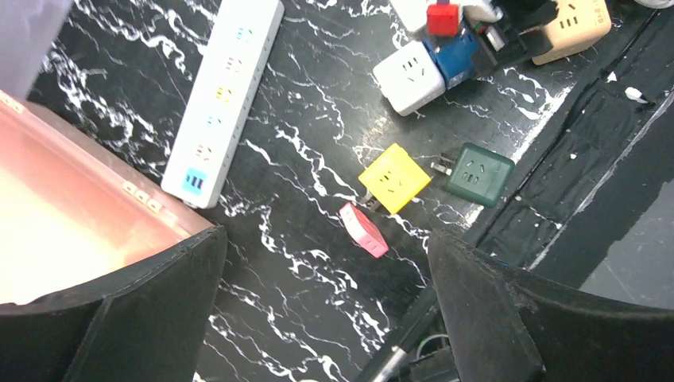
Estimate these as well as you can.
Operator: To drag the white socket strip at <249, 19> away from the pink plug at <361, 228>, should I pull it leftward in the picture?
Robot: Yes.
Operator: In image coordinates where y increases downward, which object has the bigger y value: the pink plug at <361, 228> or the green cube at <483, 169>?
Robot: The pink plug.
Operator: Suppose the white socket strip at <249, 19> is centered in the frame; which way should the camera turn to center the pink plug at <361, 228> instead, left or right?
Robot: Right.
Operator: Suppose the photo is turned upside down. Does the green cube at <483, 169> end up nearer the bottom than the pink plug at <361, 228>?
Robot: Yes.
